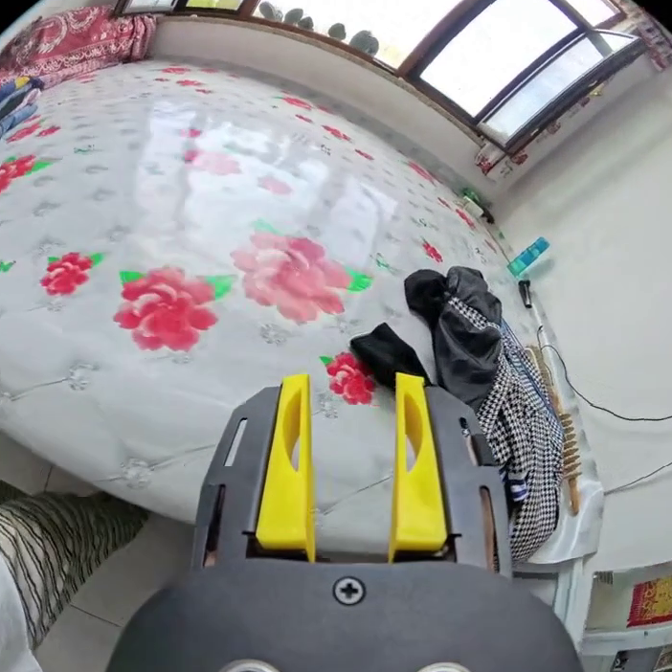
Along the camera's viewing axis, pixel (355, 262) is 47.5 cm out.
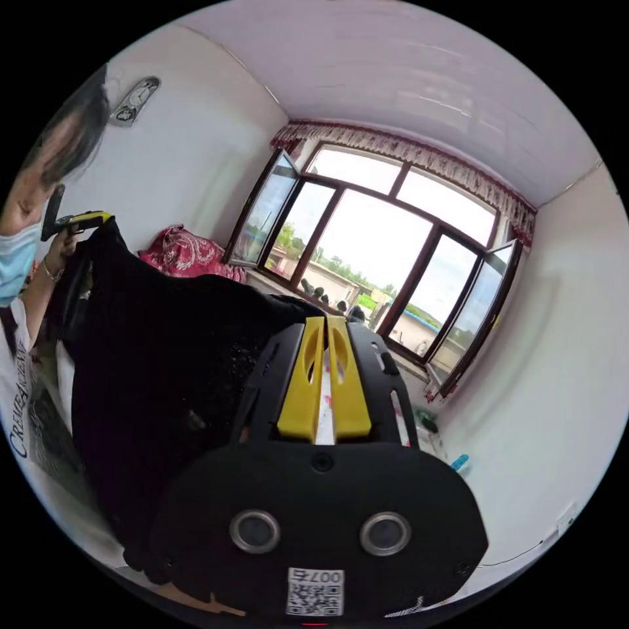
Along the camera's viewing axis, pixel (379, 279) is 172.7 cm out.
